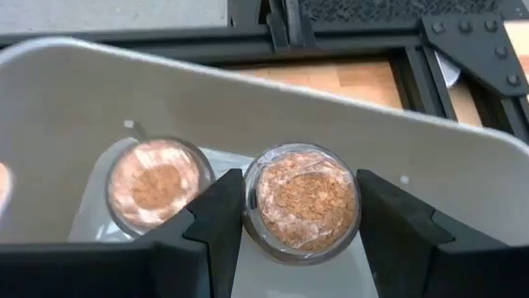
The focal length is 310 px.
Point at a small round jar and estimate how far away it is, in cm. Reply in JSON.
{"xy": [303, 206], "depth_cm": 8.4}
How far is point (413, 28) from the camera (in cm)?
19.8
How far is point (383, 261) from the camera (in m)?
0.078
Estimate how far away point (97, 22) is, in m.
1.123
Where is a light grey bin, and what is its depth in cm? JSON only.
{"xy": [55, 92], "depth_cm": 11.0}
